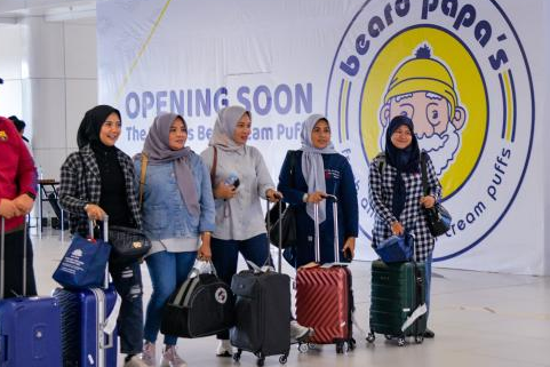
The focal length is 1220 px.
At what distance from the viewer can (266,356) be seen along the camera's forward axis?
7.36m

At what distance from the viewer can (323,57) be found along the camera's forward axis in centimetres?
1439

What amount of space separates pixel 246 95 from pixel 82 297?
932cm

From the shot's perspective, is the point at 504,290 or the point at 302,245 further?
the point at 504,290

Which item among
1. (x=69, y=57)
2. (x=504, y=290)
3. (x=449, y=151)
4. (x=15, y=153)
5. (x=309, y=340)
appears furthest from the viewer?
(x=69, y=57)

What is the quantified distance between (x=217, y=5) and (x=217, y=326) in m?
9.48

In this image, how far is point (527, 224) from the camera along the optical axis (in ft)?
39.6

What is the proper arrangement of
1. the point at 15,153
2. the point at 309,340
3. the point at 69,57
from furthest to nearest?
the point at 69,57 → the point at 309,340 → the point at 15,153

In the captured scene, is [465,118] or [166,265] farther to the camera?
[465,118]

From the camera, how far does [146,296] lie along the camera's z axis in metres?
10.6

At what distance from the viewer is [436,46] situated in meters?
12.9

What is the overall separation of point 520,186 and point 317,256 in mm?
4701

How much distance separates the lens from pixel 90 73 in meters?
21.3

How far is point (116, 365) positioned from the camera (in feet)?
22.0

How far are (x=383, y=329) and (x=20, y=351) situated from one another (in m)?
2.71

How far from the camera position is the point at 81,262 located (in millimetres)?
6525

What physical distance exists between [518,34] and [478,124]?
1.04 meters

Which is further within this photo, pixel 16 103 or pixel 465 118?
pixel 16 103

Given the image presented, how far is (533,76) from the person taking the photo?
1193cm

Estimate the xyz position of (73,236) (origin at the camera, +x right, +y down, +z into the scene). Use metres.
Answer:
(-1.07, 0.28, 6.65)

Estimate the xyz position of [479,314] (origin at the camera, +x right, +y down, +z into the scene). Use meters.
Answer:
(1.58, 1.02, 9.38)

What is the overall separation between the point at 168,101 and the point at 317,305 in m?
9.73

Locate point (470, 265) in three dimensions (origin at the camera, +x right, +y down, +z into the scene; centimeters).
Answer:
(204, 86, 1268)
